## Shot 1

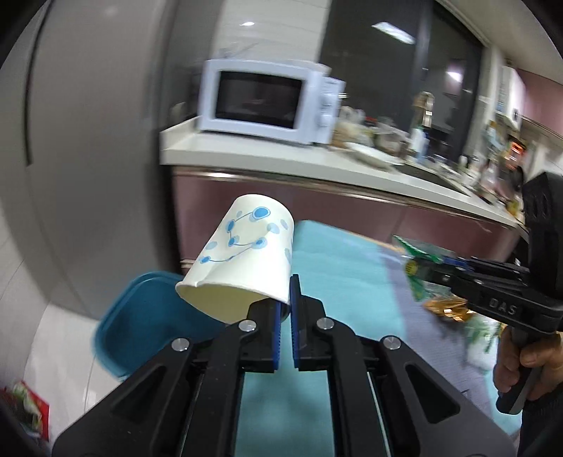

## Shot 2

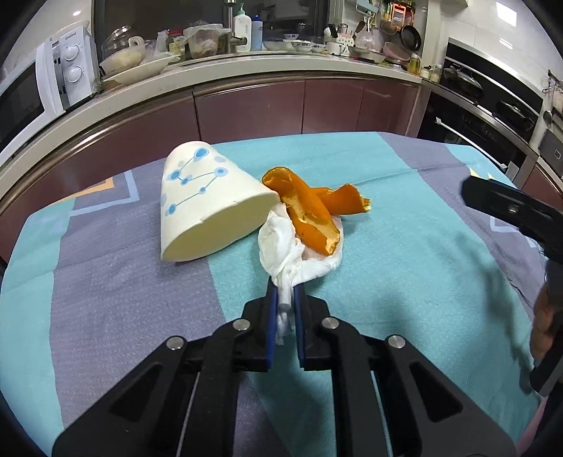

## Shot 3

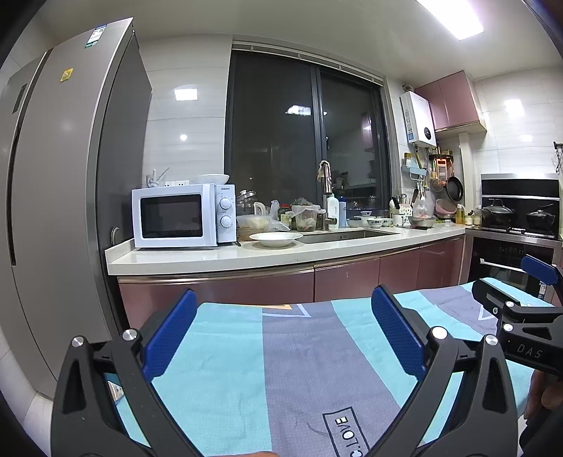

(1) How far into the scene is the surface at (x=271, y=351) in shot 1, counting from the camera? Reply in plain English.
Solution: The surface at (x=271, y=351) in shot 1 appears at a camera distance of 6.9 cm.
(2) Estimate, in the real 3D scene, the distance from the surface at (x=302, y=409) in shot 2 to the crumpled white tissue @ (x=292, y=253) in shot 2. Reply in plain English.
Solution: Measured in 3D, the distance from the surface at (x=302, y=409) in shot 2 to the crumpled white tissue @ (x=292, y=253) in shot 2 is 9.1 cm.
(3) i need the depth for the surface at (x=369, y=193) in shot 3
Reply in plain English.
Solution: The surface at (x=369, y=193) in shot 3 is at a depth of 178.1 cm.
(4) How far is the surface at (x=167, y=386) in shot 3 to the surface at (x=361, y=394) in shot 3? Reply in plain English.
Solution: The direct distance between the surface at (x=167, y=386) in shot 3 and the surface at (x=361, y=394) in shot 3 works out to 27.5 cm.
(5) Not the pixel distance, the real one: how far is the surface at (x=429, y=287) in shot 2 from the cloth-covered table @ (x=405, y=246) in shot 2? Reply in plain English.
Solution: Measured in 3D, the distance from the surface at (x=429, y=287) in shot 2 to the cloth-covered table @ (x=405, y=246) in shot 2 is 4.0 cm.
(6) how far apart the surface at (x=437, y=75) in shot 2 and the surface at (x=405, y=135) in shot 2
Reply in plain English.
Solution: The surface at (x=437, y=75) in shot 2 and the surface at (x=405, y=135) in shot 2 sit about 66.8 cm from each other.
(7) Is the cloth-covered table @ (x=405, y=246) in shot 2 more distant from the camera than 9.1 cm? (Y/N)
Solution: Y
